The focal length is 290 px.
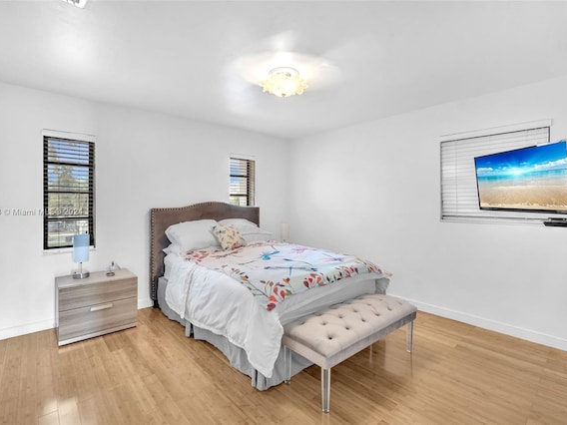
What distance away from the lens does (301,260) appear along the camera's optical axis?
2990 mm

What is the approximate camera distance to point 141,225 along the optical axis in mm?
3698

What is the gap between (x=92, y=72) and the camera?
2607 mm

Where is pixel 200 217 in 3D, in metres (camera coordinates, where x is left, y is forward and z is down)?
(1.22, 4.18, 0.08)

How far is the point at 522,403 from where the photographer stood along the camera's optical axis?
208 cm

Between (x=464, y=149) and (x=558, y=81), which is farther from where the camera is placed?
(x=464, y=149)

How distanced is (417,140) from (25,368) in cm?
473

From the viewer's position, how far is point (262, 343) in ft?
6.81

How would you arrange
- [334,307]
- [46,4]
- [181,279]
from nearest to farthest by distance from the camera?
[46,4]
[334,307]
[181,279]

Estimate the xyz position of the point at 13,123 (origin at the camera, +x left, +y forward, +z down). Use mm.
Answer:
(2753, 2860, -910)

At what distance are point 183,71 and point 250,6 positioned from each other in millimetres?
1108

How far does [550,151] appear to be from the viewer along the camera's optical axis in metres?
2.53

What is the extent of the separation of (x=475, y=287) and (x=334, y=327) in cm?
221

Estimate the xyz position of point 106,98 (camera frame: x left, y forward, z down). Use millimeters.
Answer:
(2035, 3255, -1310)

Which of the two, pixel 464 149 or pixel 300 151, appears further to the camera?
pixel 300 151

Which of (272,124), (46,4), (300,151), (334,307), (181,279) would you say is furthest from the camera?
(300,151)

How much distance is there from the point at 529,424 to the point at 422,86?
290 cm

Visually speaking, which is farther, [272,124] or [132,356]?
[272,124]

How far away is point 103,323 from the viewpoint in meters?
2.93

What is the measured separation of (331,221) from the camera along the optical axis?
4.86 meters

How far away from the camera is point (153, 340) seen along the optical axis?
2863 millimetres

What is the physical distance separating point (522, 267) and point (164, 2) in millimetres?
3935

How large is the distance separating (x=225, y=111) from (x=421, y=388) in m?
3.58
